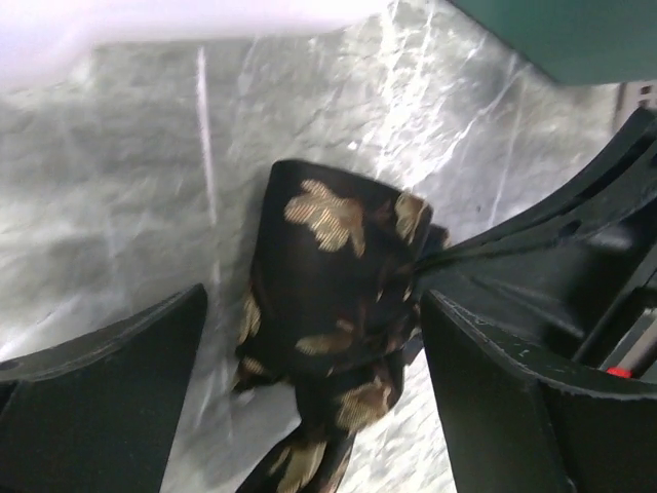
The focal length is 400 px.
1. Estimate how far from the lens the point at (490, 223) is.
Approximately 26.1 cm.
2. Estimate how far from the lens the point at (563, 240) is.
Approximately 14.5 cm.
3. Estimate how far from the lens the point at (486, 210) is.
Approximately 25.6 cm.
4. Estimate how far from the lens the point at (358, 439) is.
Approximately 21.9 cm.
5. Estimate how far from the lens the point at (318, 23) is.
Approximately 16.5 cm.
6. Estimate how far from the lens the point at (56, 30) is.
Approximately 11.6 cm.
